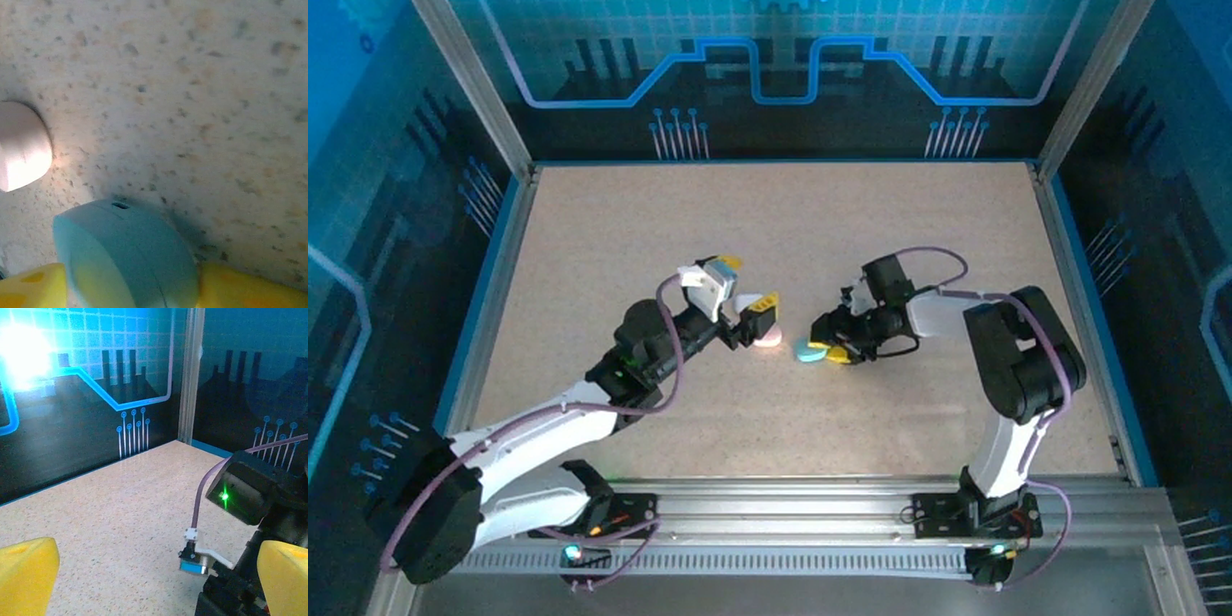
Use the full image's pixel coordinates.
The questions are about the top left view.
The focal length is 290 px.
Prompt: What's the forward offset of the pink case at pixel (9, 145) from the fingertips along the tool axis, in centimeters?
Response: Roughly 4.6cm ahead of the tips.

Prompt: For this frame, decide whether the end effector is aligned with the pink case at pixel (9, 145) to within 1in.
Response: no

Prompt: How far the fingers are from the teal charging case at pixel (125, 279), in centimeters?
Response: Something like 2.0cm.

